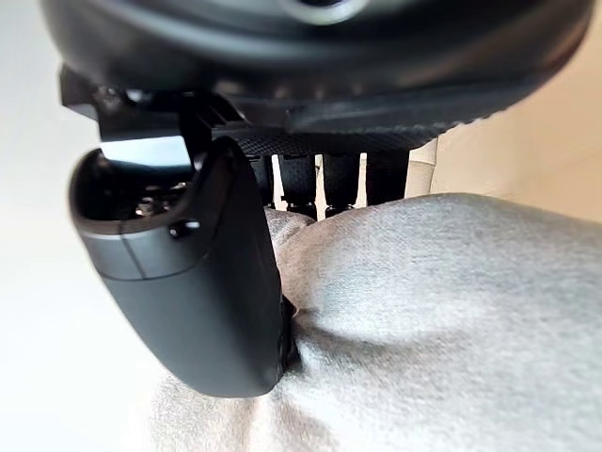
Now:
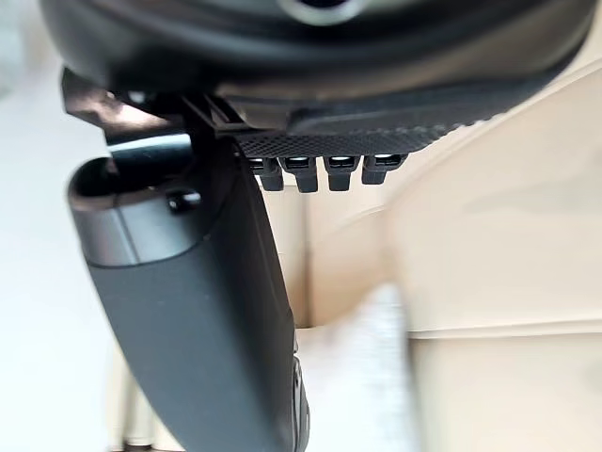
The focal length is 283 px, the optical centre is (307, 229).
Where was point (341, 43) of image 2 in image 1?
on the gripper
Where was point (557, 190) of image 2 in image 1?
[572, 193]
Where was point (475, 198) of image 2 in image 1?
[516, 190]
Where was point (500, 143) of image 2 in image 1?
[547, 151]
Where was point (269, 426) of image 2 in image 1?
on the gripper
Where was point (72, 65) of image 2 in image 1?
on the gripper
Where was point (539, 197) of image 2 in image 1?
[560, 196]
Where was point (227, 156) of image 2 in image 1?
on the gripper
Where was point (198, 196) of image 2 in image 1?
on the gripper
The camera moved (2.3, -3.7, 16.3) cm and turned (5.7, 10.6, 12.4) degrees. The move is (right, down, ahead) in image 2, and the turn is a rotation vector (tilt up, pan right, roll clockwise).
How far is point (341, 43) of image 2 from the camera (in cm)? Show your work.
Same point in image 1: it moves with the camera, so can't triangulate
Depth ≈ 4.6 cm
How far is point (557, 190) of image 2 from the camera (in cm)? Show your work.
Same point in image 1: (572, 193)
Lens distortion: small
Corrected for the turn = (572, 193) rotated by (-5.7, -10.6, -12.4) degrees = (476, 181)
Shift in x = 476 - 557 = -81 px
Pixels from centre = 476 - 307 = 169 px
Depth = (focal length * move right - pixels from centre * move ahead) / shift = (283 * 2.3 - 169 * 16.3) / (-81) = (650.9 - 2754.7) / (-81) = -2103.8 / (-81) = 26.0 cm
